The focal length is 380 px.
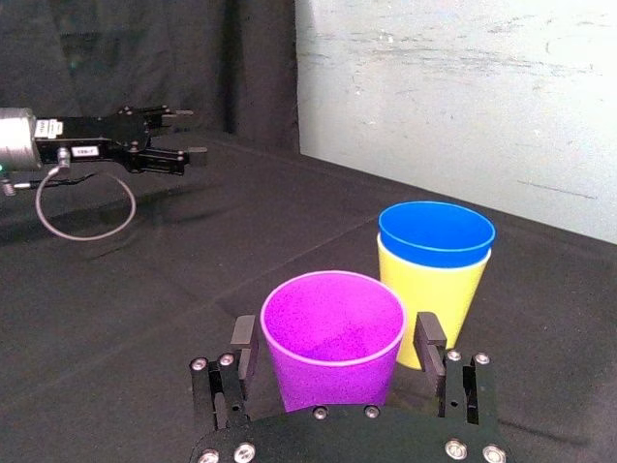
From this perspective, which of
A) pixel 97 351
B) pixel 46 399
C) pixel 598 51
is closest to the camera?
pixel 46 399

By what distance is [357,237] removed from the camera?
399mm

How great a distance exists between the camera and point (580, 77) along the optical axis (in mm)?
561

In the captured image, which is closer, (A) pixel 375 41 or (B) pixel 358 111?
(A) pixel 375 41

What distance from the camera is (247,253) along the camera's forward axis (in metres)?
0.377

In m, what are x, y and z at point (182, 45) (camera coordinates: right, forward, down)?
(-0.259, 0.787, -0.384)

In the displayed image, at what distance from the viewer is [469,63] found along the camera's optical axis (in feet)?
2.219

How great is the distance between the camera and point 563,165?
0.611m

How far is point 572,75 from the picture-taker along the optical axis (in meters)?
0.567

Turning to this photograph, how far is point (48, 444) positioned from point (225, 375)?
0.129 m

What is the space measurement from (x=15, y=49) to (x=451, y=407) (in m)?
0.807

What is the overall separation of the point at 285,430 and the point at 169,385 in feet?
0.476

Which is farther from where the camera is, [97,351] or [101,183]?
[101,183]

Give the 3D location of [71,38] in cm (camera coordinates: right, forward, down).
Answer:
(-41.5, 66.9, -33.8)

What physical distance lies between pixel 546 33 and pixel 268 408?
66.4 cm

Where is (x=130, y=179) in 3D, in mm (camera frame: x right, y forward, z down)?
(-270, 578, -78)

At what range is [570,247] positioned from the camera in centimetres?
37.0

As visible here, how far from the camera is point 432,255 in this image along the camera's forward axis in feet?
0.624

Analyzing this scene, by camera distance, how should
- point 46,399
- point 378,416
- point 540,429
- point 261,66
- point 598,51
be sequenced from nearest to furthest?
1. point 378,416
2. point 540,429
3. point 46,399
4. point 598,51
5. point 261,66

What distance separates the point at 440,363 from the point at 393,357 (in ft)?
0.064

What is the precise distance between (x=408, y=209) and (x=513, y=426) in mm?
135

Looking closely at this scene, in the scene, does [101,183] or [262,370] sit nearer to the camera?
[262,370]

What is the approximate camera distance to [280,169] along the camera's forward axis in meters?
0.606
